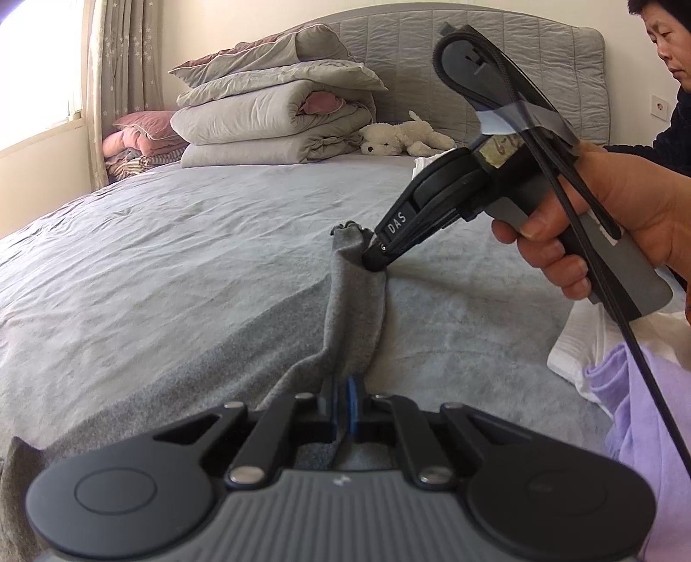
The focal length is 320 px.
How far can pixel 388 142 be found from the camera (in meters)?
0.836

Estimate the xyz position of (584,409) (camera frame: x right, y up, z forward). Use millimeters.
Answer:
(134, -57, 134)

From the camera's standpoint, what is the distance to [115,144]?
1.419m

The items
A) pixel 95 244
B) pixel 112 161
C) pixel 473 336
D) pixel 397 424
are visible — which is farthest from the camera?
pixel 112 161

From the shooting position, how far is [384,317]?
8.28 inches

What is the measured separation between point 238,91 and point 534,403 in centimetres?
107.9

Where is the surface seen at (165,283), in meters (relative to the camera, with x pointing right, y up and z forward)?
(-0.161, 0.020, 0.267)

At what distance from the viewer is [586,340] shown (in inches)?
6.17

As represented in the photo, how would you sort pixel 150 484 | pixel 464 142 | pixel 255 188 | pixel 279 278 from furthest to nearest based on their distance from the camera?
pixel 464 142 → pixel 255 188 → pixel 279 278 → pixel 150 484

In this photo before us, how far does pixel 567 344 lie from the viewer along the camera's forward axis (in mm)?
161

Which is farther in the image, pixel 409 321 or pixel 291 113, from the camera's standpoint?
pixel 291 113

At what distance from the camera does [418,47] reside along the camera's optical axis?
910mm

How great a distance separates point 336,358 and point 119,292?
0.747ft

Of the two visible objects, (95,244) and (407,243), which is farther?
(95,244)

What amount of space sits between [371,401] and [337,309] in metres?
0.107

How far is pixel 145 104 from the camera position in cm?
168.2

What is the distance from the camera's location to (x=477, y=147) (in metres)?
0.139

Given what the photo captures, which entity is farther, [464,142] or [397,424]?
[464,142]

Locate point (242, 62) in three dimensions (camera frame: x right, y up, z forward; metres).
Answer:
(-0.325, 0.804, 0.810)

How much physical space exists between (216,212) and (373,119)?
88.2 centimetres

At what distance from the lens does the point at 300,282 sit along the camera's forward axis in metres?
0.259

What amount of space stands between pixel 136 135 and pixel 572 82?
2.040m
